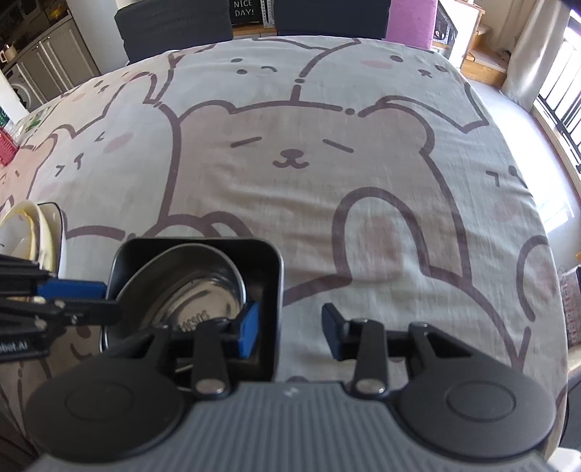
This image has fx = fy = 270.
Input: Range to pixel (158, 179)?
Output: about 27.0 centimeters
Input: Is the separation between pixel (252, 177) and the camera under 11 centimeters? True or false?
Output: false
Input: Depth reading at pixel (153, 208)?
Output: about 25.4 centimeters
Input: Checking: how far is pixel (220, 40) from my camera right now?
Output: about 68.9 centimeters
Input: please estimate depth for pixel (226, 81)
Output: about 34.1 centimeters
Input: Looking at this photo, is pixel (67, 199) farther from the camera than pixel (333, 371)? True or false?
Output: true
